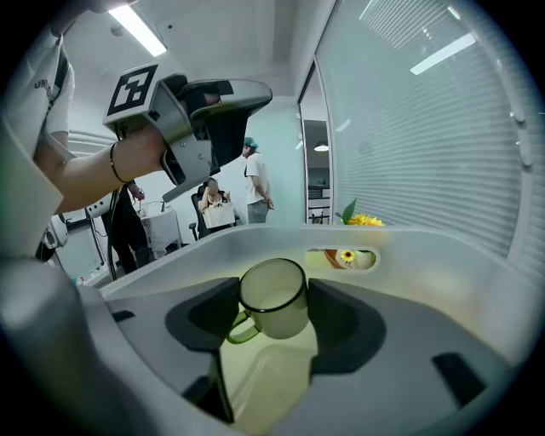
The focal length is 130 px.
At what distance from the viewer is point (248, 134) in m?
1.54

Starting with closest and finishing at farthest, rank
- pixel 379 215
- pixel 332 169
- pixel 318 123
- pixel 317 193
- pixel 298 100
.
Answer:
pixel 379 215 → pixel 332 169 → pixel 298 100 → pixel 318 123 → pixel 317 193

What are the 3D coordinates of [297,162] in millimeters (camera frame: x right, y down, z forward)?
(315, -737, 1648)

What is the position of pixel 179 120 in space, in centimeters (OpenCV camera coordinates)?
(-9.0, -9.1, 8.8)

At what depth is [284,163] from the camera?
165.7 centimetres

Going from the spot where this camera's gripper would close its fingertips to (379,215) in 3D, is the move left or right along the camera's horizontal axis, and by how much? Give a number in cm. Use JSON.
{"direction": "right", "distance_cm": 54.0}

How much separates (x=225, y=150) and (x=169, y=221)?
2269mm

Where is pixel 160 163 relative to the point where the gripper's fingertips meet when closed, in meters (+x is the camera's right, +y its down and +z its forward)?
(-0.120, -0.112, 0.003)

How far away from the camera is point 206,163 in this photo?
12.4cm

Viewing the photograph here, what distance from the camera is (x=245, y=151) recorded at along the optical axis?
3.882 ft

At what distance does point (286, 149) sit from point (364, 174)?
48.56 inches

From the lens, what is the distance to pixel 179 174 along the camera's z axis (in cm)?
12.1

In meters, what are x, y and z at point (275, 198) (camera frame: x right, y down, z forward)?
(0.016, -0.249, 1.793)

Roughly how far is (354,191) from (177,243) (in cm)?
251.3

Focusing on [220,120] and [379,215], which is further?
[379,215]

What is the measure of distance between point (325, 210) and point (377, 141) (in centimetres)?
188.3

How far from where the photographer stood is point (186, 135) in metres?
0.10

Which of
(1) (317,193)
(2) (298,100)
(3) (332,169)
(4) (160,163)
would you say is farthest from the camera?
(1) (317,193)

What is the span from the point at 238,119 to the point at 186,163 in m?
0.09

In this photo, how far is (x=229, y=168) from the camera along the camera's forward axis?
1.67m

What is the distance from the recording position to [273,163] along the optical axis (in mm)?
1653

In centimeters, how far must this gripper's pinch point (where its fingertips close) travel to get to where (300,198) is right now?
176.4

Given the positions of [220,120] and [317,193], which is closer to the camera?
[220,120]

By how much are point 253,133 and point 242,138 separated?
172.8 cm

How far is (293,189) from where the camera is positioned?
1759mm

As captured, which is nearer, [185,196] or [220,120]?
[220,120]
